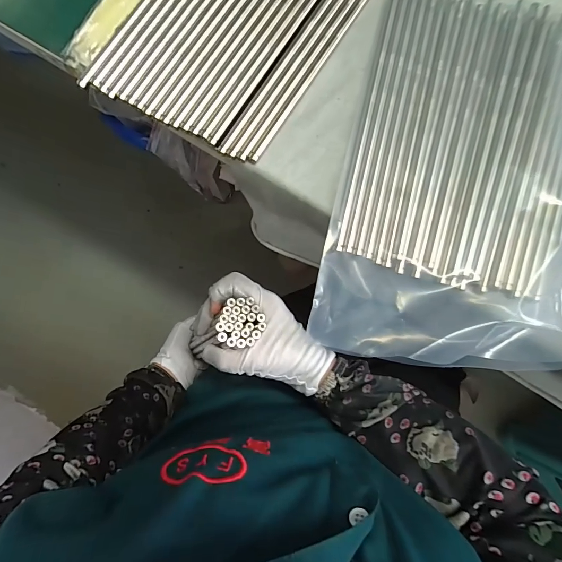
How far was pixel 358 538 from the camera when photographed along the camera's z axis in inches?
6.42

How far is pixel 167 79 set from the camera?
275mm

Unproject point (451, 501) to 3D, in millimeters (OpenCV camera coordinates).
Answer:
(119, 153, 230)

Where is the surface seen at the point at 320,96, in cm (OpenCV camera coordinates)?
(3.3, -15.1, 27.9)

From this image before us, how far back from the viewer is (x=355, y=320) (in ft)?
0.890

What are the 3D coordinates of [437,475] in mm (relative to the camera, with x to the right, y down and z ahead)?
(111, 138, 235)

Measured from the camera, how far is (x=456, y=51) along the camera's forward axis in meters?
0.279

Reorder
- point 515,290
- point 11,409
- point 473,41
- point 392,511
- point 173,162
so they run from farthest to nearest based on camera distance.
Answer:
point 11,409
point 173,162
point 473,41
point 515,290
point 392,511

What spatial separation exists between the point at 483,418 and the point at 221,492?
1059mm

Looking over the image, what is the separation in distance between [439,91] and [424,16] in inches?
2.67

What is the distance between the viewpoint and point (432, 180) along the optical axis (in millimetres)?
263

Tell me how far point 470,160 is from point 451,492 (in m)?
0.245

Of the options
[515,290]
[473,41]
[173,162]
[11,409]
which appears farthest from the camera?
[11,409]

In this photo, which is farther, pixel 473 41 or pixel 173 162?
pixel 173 162

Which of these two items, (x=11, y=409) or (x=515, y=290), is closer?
(x=515, y=290)

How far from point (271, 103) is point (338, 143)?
0.203ft

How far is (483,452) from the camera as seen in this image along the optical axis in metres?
0.233

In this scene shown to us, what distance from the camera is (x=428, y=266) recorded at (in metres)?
0.254

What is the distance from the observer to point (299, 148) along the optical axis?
273 mm

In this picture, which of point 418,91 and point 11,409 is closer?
point 418,91

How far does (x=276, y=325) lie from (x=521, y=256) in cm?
19.8

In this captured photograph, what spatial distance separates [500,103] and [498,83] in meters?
0.018

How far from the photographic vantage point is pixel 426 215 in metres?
0.259
